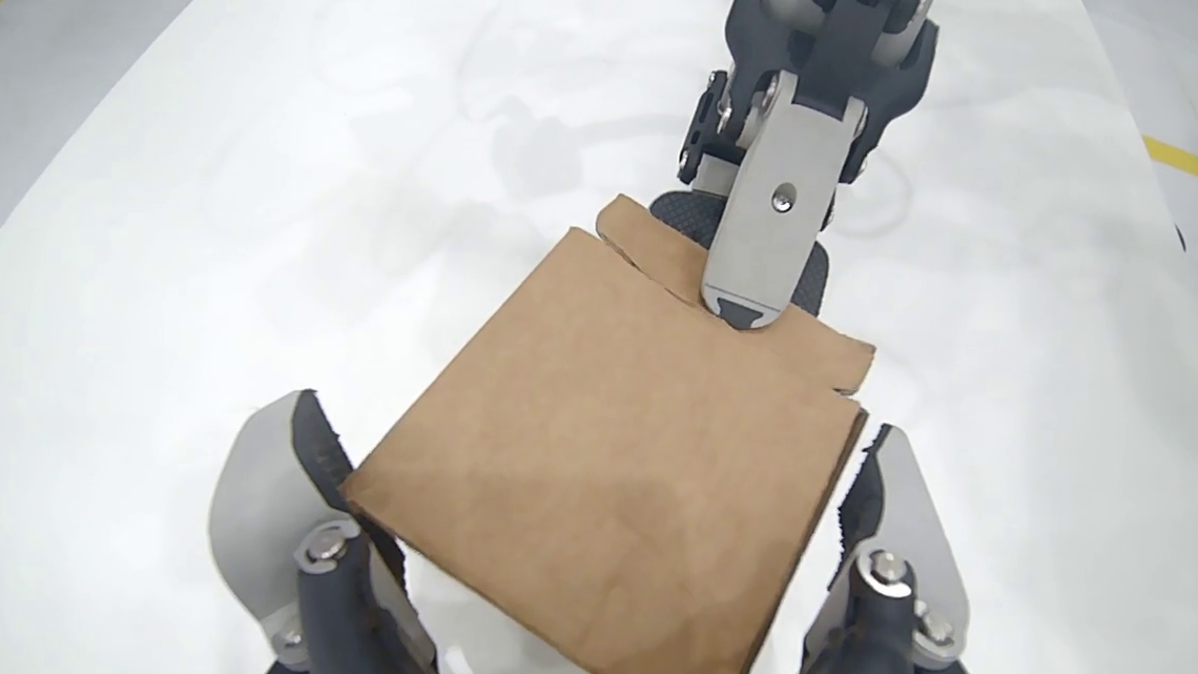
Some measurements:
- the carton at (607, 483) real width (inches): 3.1
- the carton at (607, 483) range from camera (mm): 95
